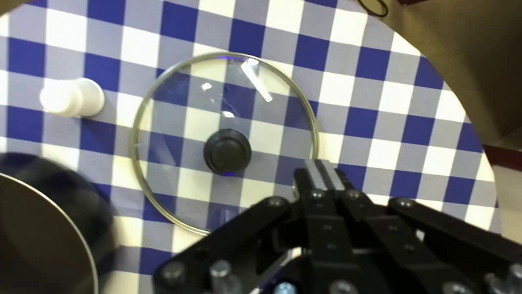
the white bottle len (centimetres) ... 7
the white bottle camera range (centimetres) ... 33
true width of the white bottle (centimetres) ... 4
